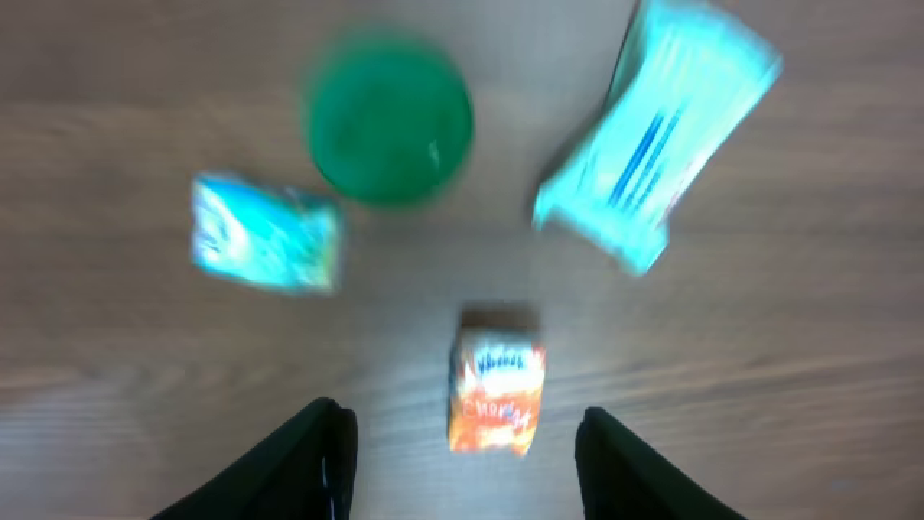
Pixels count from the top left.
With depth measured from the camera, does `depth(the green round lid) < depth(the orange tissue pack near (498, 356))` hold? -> yes
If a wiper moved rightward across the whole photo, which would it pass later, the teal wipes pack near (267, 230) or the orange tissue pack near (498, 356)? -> the orange tissue pack
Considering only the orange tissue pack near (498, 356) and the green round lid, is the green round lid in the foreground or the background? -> the foreground
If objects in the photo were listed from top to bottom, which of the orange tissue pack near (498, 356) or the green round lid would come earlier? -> the green round lid
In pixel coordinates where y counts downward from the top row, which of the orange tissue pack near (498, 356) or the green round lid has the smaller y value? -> the green round lid
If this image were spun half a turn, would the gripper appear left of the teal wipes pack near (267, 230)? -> yes
